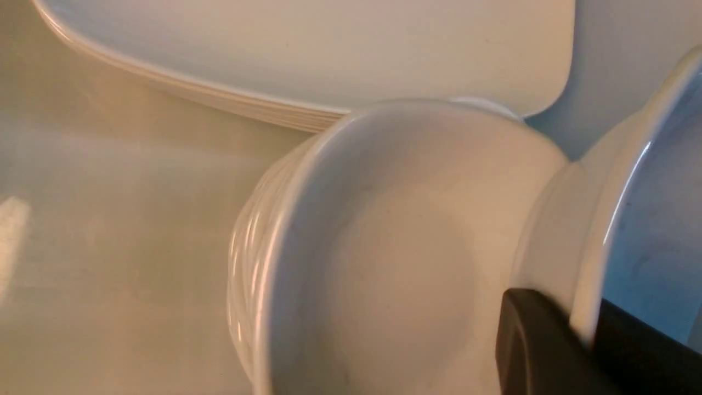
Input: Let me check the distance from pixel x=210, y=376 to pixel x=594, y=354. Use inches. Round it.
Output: ~8 in
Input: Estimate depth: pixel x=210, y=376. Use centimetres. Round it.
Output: ~25 cm
